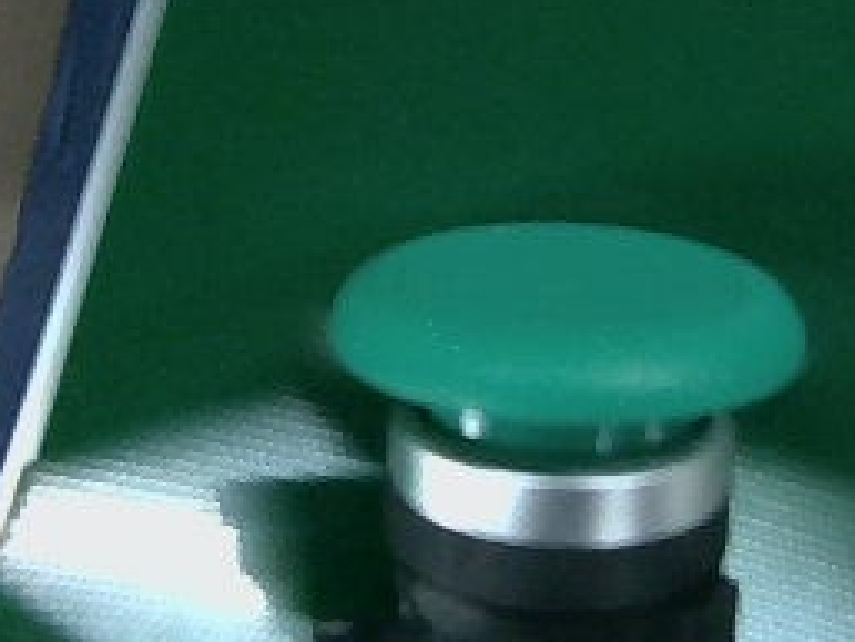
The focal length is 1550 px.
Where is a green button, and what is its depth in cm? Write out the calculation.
Location: (600, 337)
Edge pixels: (331, 335), (803, 335)
Apparent span = 803 − 331 = 472 px
Physical span ≈ 4.2 cm
Distance = focal length × physical span ÷ apparent span = 1550 × 4.2 ÷ 472 = 13.8 cm
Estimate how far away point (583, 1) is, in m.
0.140
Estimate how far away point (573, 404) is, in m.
0.125
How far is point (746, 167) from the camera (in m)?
0.144
